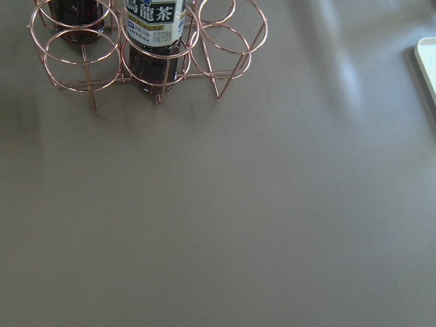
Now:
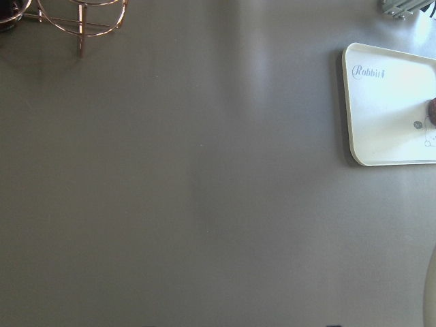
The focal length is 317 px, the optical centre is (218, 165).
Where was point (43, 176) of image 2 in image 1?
[212, 193]
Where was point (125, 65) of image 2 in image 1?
[249, 97]
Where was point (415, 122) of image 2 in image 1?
out of view
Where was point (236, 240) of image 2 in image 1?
[369, 226]
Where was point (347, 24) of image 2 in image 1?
[410, 25]
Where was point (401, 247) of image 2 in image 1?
out of view
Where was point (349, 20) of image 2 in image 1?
[411, 21]
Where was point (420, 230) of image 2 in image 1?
out of view
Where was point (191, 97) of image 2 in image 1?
[302, 112]
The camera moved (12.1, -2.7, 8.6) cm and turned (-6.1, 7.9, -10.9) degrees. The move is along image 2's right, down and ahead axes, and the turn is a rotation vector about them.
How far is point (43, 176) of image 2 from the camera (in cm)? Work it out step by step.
Same point in image 1: (212, 193)
Lens distortion: small
Without the rotation = (212, 193) rotated by (6.1, -7.9, 10.9) degrees = (166, 154)
Shift in x = 166 - 43 = 123 px
Pixels from centre = 166 - 218 = -52 px
Depth = (focal length × move right - pixels from centre × move ahead) / shift = (317 × 12.1 - (-52) × 8.6) / 123 = (3835.7 - (-447.2)) / 123 = 4282.9 / 123 = 34.8 cm
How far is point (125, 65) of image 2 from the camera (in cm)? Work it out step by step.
Same point in image 1: (249, 97)
Lens distortion: small
Without the rotation = (249, 97) rotated by (6.1, -7.9, 10.9) degrees = (221, 65)
Shift in x = 221 - 125 = 96 px
Pixels from centre = 221 - 218 = 3 px
Depth = (focal length × move right - pixels from centre × move ahead) / shift = (317 × 12.1 - 3 × 8.6) / 96 = (3835.7 - 25.8) / 96 = 3809.9 / 96 = 39.7 cm
